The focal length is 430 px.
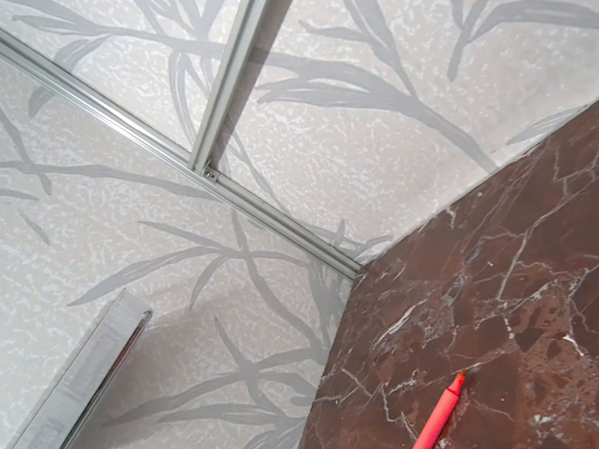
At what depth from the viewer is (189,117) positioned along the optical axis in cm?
82.9

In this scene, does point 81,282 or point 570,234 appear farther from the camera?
point 81,282

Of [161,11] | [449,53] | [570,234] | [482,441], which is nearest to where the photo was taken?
[482,441]

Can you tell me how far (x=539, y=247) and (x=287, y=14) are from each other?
424mm

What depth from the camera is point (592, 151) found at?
45.0cm

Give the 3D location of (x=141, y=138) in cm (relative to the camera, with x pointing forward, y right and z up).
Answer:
(88.5, -31.0, 15.1)

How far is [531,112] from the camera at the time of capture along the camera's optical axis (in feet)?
1.875

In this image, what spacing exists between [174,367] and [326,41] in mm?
551

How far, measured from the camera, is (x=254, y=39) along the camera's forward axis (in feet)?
2.154

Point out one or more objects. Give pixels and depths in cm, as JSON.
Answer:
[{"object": "red-pink pen", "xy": [434, 425], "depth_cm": 41.5}]

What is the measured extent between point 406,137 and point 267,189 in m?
0.322

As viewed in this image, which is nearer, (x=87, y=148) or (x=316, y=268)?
(x=87, y=148)

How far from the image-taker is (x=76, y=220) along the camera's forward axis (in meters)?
0.789

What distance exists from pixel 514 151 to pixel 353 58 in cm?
25.3

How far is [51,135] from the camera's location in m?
0.834

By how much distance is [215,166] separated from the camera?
35.59 inches

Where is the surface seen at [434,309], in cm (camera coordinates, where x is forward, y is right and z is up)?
(55.5, 17.9, -10.8)

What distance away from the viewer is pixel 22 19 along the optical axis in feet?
2.661
